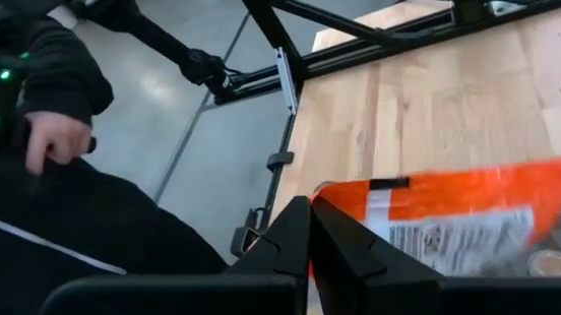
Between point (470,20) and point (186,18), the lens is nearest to point (470,20).
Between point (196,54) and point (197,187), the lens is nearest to point (196,54).
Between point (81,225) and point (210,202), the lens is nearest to point (81,225).
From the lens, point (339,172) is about 585 millimeters away.
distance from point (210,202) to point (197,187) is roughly 238 millimeters
